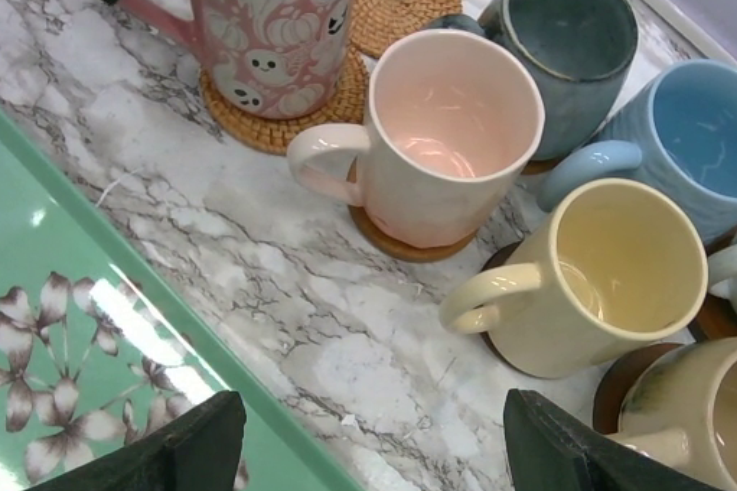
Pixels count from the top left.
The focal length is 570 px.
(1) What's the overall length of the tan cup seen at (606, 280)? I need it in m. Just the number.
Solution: 0.121
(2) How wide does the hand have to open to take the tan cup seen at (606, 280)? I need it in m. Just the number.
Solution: 0.070
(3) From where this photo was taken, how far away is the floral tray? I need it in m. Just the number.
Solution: 0.298
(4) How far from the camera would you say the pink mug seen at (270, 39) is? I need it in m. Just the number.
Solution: 0.287
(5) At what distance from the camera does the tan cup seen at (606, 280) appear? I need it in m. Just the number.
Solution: 0.334
